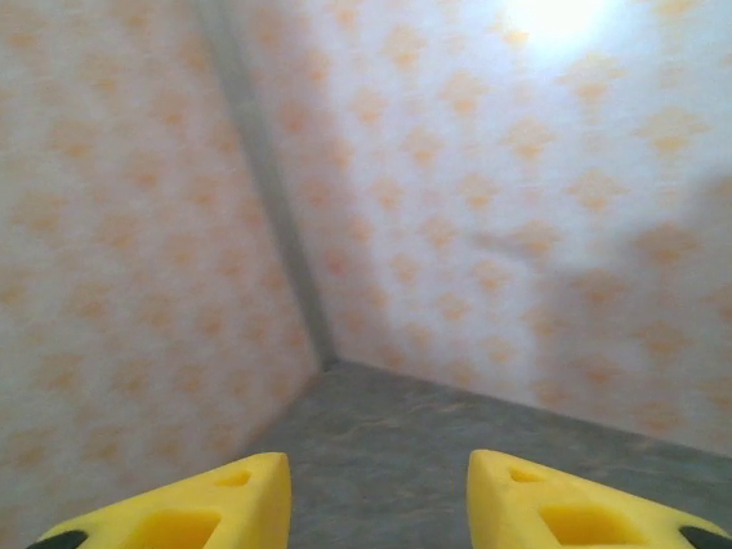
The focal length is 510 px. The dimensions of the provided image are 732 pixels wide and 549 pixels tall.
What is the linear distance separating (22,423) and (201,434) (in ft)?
0.859

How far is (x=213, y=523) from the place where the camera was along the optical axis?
2.73 inches

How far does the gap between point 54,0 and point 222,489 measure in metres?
0.706

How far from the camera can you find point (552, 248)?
620 millimetres

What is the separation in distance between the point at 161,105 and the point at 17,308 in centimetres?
32.0

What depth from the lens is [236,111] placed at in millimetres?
790

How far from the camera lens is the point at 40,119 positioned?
588mm

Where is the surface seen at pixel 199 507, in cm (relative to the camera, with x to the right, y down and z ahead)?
(-2.3, 3.3, 7.0)

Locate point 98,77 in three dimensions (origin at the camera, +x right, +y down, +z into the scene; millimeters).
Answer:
(-332, -244, 633)

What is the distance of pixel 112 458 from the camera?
0.692m

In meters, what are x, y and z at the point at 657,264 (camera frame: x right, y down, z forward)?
(0.326, -0.011, 0.552)

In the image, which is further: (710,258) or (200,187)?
(200,187)

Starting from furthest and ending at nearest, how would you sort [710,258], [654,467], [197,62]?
1. [197,62]
2. [654,467]
3. [710,258]

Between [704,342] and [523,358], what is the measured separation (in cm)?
23.2

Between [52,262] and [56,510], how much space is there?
12.52 inches

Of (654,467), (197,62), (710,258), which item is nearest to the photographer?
(710,258)

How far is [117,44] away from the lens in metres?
0.647

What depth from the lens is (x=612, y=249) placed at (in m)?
0.575

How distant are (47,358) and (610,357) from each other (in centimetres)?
70.6

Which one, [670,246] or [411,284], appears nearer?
[670,246]

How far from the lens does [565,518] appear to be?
0.070 metres

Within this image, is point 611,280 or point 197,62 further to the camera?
point 197,62

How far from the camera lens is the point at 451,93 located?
60.1 cm
